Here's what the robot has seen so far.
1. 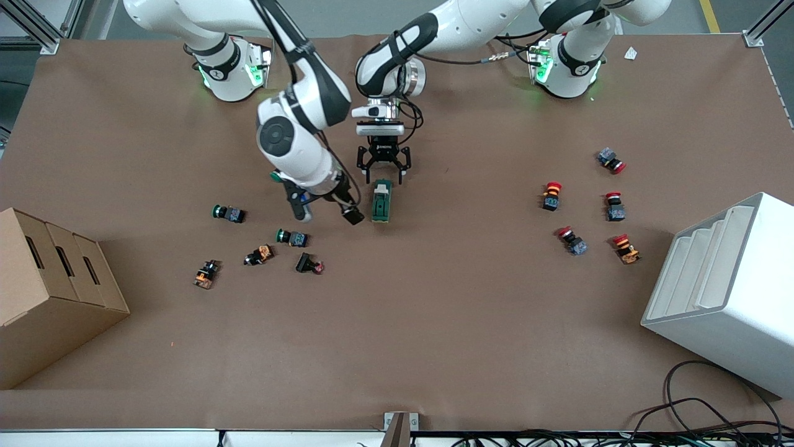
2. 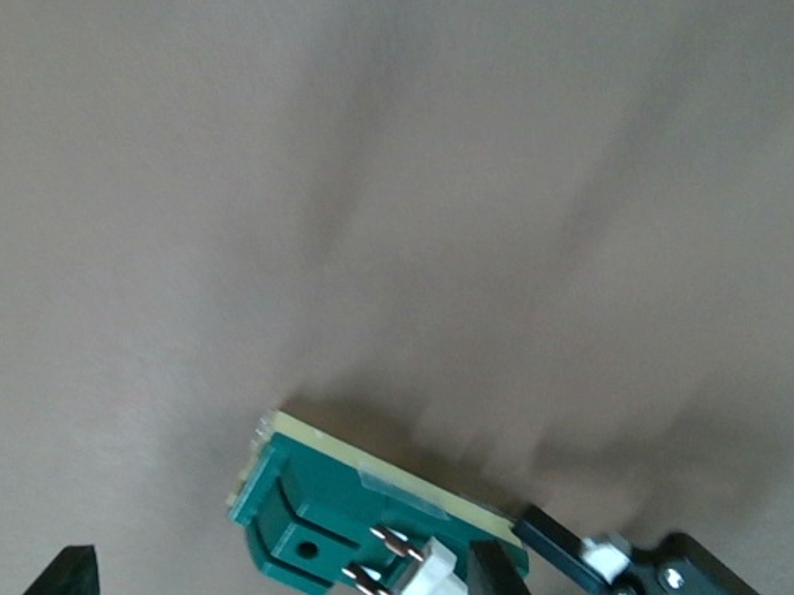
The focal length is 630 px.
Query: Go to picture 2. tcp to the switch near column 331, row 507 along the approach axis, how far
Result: ~6.4 cm
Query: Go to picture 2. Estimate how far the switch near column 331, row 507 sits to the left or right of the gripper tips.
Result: right: 1.3 cm
